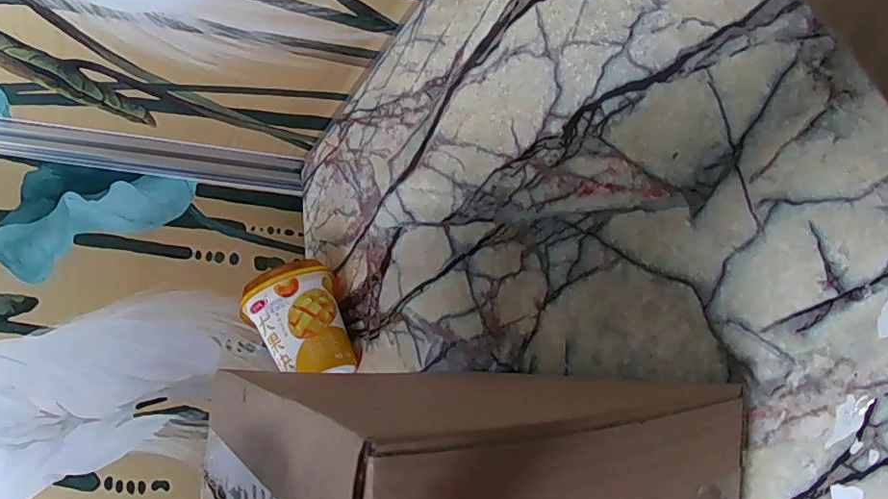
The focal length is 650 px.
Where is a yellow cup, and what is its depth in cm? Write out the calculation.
Pixel: (290, 302)
Opposite edges: (261, 334), (338, 312)
Size in pixels = sqrt((338 - 261)**2 + (334 - 312)**2) = 80 px
Real size ~ 7.4 cm
Distance = focal length * real size / size in pixels = 650 * 7.4 / 80 = 60.1 cm
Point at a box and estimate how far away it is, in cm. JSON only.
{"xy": [597, 486], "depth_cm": 15.3}
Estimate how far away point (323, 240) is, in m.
0.69
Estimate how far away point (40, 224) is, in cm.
70.8
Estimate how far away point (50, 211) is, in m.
0.72
